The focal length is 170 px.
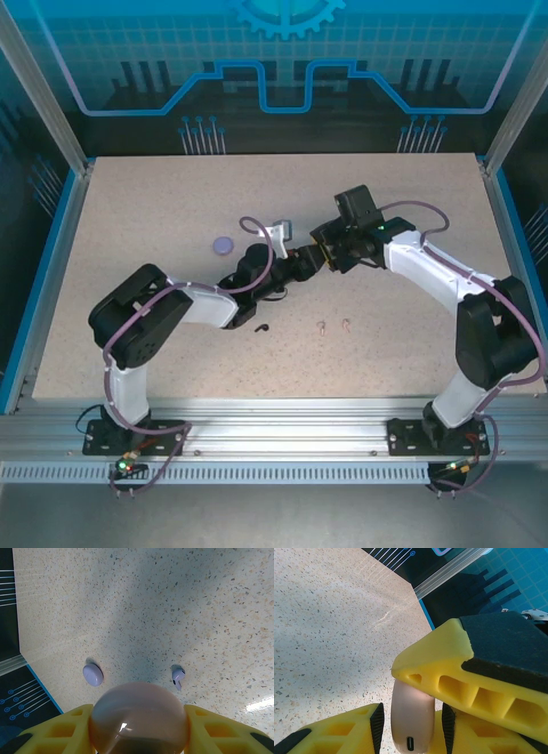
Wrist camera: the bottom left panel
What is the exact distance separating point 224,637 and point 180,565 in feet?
0.27

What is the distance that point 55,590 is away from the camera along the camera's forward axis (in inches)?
12.74

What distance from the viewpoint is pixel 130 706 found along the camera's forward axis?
0.249 ft

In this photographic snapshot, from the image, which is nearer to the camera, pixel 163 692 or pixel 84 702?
pixel 163 692

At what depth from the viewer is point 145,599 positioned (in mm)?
206

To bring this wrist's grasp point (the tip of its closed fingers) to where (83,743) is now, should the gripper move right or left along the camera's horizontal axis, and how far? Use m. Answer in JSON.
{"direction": "left", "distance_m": 0.024}

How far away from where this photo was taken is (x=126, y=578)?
0.692 ft

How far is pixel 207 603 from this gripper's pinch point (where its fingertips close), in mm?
128

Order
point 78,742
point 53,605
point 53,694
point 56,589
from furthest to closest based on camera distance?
point 53,694, point 53,605, point 56,589, point 78,742

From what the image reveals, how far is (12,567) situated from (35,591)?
10.0 centimetres

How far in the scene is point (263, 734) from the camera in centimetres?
6.2

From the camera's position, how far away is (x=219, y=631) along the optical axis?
0.17m

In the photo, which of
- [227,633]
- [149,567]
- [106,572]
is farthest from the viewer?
[106,572]

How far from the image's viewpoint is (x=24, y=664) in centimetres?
72.1

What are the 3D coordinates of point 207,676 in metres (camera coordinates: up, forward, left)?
(-0.027, 0.196, -0.082)

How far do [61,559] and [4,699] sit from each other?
0.62 metres

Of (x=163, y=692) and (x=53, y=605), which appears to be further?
(x=53, y=605)

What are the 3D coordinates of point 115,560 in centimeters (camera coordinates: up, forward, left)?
(11.6, 21.0, 2.7)

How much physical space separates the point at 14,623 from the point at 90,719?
61.5 cm

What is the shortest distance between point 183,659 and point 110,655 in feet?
0.46

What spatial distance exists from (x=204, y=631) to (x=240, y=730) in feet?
0.41

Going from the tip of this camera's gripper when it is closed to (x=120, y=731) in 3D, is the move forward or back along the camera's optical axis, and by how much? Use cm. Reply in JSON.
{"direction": "back", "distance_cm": 1.8}

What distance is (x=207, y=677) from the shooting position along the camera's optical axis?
0.20 metres

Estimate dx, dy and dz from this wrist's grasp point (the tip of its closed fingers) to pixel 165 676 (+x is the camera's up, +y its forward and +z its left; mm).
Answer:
(2, 143, -38)

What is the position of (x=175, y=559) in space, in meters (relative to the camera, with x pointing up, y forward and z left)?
(0.093, 0.165, -0.038)

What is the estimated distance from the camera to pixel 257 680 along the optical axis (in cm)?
16.3

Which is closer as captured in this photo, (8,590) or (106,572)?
(106,572)
